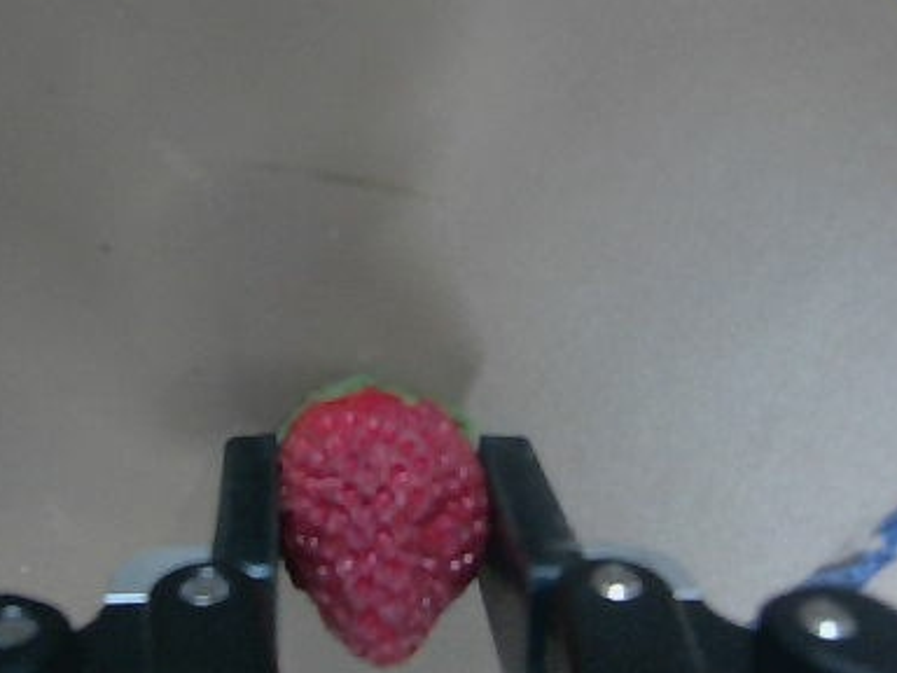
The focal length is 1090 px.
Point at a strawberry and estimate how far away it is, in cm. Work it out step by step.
Pixel: (384, 498)
Endpoints: (384, 389), (384, 664)
Apparent size = 664 - 389 = 275 px
Actual size ≈ 3.5 cm
Depth = focal length × actual size / apparent size = 1090 × 3.5 / 275 = 13.9 cm
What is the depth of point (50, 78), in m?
0.136
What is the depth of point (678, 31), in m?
0.134
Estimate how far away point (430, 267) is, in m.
0.150
